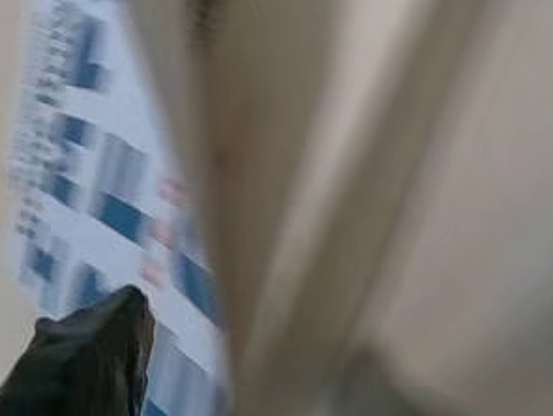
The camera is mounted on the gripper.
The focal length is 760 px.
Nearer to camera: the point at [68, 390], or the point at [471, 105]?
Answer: the point at [68, 390]
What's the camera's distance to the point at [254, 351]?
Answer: 139 millimetres
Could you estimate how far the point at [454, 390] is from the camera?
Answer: 124 millimetres
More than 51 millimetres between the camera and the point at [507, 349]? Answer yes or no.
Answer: yes
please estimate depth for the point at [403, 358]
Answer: 128 millimetres
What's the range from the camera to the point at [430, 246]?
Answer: 130 millimetres
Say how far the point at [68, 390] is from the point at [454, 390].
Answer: 69 millimetres
